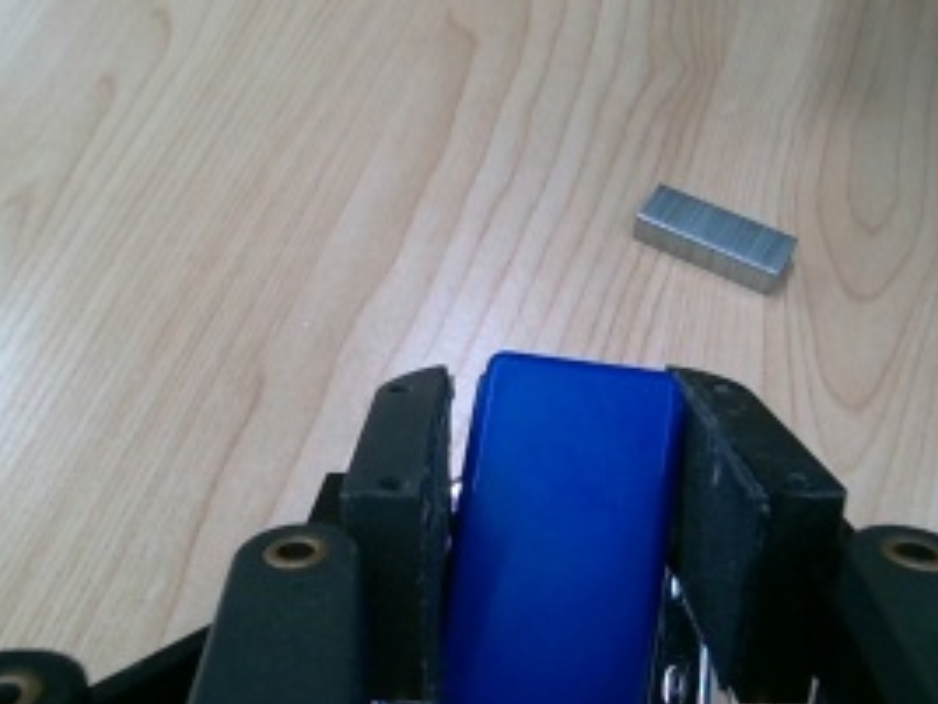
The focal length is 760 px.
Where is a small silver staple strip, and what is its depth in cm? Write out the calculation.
Pixel: (698, 232)
Edges: (643, 209), (785, 268)
Apparent span = √((785 - 643)² + (268 - 209)²) = 154 px
True span ≈ 3.6 cm
Distance = focal length × true span / apparent span = 760 × 3.6 / 154 = 17.8 cm
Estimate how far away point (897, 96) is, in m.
0.204
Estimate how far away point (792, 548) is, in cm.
7.2
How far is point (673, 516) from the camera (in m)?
0.092
